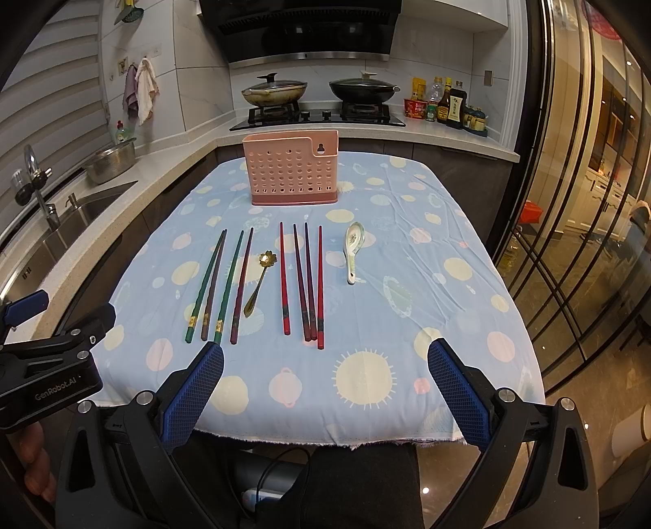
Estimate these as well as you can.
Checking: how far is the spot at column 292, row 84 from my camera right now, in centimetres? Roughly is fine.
91 centimetres
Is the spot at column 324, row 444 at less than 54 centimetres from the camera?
Yep
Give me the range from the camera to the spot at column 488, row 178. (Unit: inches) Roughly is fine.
36 inches
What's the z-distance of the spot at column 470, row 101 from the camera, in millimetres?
1078 millimetres
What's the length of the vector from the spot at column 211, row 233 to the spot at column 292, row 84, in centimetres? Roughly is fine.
92 centimetres
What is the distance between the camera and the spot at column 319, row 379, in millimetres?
251 millimetres
